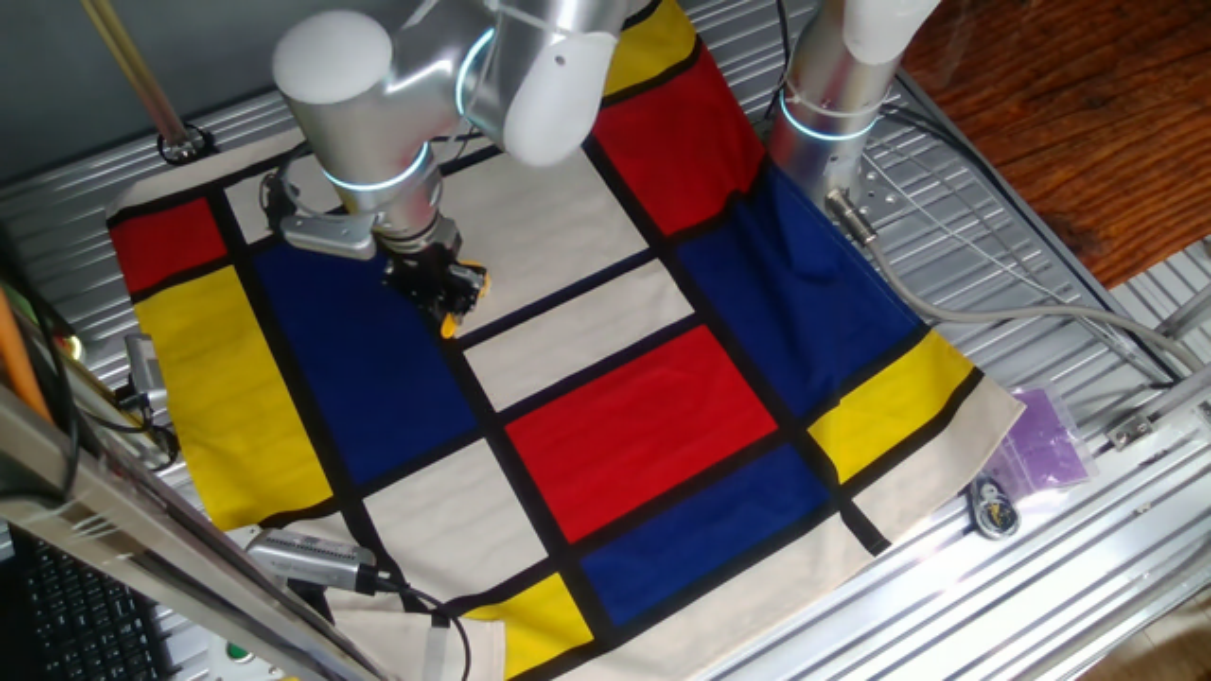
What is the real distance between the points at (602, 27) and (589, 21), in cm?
1.4
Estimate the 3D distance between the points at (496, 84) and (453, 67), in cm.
4.3
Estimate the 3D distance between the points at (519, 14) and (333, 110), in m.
0.165
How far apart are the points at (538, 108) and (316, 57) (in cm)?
16.9
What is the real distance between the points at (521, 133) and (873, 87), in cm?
50.3
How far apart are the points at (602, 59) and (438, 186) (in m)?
0.228
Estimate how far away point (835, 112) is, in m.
1.040
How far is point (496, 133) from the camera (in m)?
0.721
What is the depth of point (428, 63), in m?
0.704
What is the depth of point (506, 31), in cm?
69.6
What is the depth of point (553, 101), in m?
0.694
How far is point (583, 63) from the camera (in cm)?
69.1
